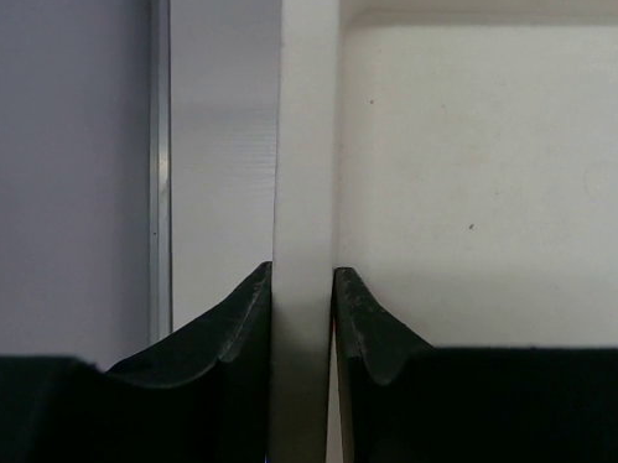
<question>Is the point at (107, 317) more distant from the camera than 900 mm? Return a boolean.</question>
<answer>false</answer>
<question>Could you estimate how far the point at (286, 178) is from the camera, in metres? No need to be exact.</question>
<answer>0.12 m</answer>
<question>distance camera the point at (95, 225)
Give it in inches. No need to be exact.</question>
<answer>15 in</answer>
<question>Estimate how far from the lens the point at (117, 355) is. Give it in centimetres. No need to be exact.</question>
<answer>41 cm</answer>
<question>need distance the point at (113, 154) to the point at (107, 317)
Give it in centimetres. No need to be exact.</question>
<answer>14 cm</answer>
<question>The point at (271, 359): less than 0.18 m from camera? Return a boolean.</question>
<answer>true</answer>
